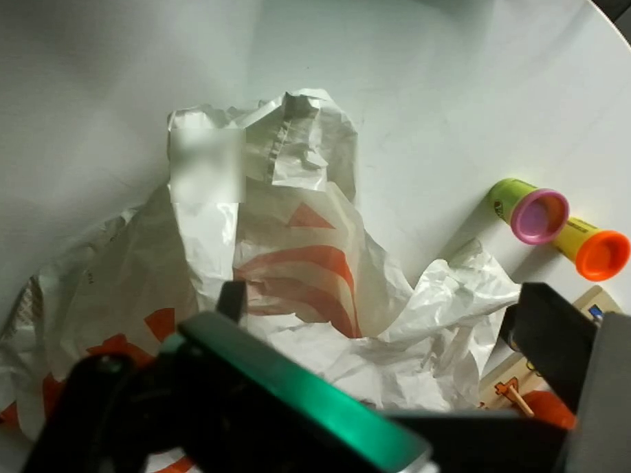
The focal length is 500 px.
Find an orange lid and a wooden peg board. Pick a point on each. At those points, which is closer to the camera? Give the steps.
Orange lid: at (605, 250), depth ≈ 51.1 cm
Wooden peg board: at (513, 374), depth ≈ 61.9 cm
Comparison: 51.1 < 61.9
Answer: orange lid
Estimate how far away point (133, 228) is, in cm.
40.0
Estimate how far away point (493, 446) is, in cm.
8.7
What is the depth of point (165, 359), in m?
0.117
